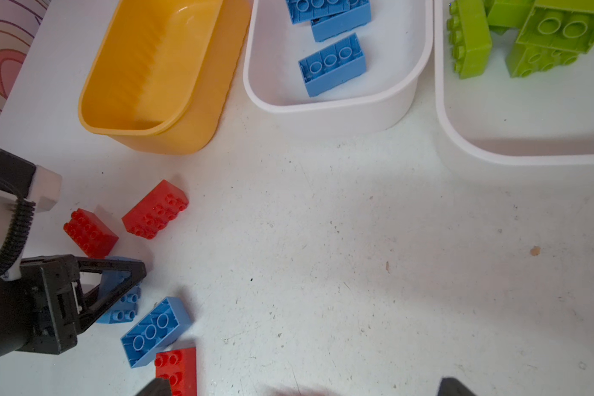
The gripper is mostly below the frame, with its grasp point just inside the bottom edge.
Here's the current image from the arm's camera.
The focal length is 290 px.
Q1. to point at the blue studded plastic brick at (335, 65) how must the gripper move in left right and up down
(Unit: centimeters)
A1. 3.9 centimeters to the right, then 9.6 centimeters up

Q2. Give me the side offset to the red lego at (164, 202), measured from the fingertips. (Unit: centimeters)
A2. 14.5 centimeters to the left

Q3. How far are the pincers' tips from the white container at (364, 106) (centimeters)?
A3. 20.1 centimeters

Q4. How much further along its pointing direction must the tool tip go to reach the level of the red lego at (164, 202) (centimeters)?
A4. 23.1 centimeters

